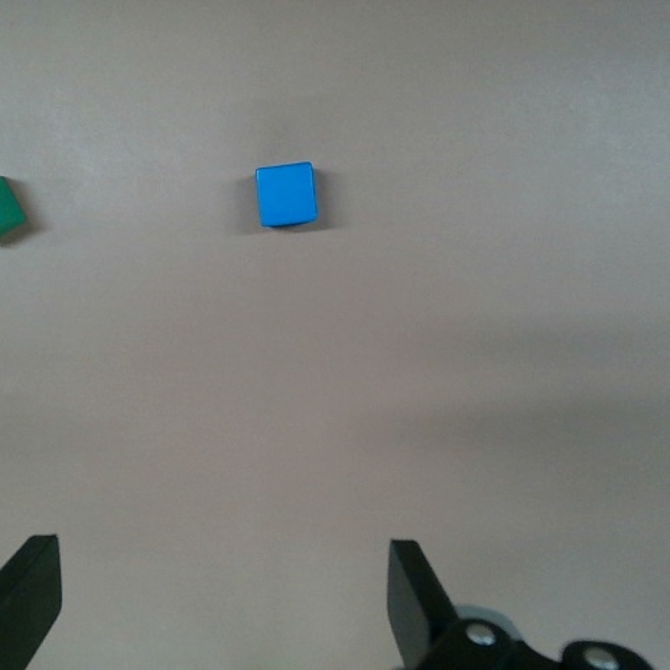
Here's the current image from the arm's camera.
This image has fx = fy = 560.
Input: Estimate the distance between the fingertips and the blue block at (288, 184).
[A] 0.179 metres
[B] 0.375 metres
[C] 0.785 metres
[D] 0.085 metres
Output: B
